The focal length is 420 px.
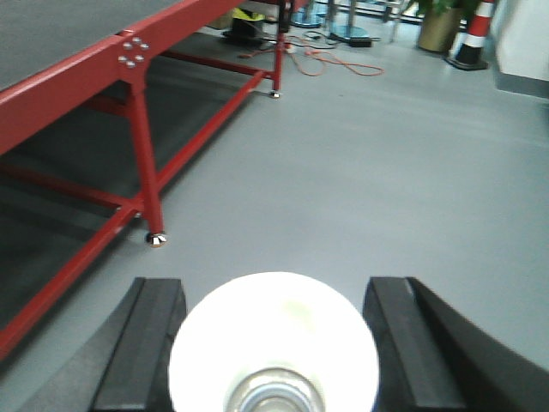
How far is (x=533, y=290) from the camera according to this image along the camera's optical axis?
1575 mm

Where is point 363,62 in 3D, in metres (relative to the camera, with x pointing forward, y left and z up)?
(3.143, -0.657, 0.960)

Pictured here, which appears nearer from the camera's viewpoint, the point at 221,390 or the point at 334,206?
the point at 221,390

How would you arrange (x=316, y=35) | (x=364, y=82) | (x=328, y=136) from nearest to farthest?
(x=328, y=136) → (x=364, y=82) → (x=316, y=35)

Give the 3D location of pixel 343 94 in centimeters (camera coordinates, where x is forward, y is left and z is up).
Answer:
(270.9, -44.2, 62.1)

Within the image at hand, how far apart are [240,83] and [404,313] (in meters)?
2.70

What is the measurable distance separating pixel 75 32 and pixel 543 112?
271.6 cm

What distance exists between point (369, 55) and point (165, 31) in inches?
90.26

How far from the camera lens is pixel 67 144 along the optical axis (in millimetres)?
2063

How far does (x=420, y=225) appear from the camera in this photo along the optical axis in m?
1.80

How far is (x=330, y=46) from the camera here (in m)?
3.32

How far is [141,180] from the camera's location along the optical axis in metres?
1.41

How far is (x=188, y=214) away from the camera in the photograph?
5.769 feet

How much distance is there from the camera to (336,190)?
1.95m

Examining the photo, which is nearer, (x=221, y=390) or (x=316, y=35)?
(x=221, y=390)

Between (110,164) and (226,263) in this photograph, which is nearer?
(226,263)

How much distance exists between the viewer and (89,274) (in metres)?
1.49

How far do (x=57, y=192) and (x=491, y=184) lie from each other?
198.0 centimetres

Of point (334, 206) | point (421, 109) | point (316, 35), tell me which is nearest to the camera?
point (334, 206)

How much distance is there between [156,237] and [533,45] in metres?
2.63

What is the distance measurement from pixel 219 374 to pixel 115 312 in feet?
0.11

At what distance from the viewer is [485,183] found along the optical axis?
2.07m

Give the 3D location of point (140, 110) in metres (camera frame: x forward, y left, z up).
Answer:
(1.253, 0.394, 0.241)
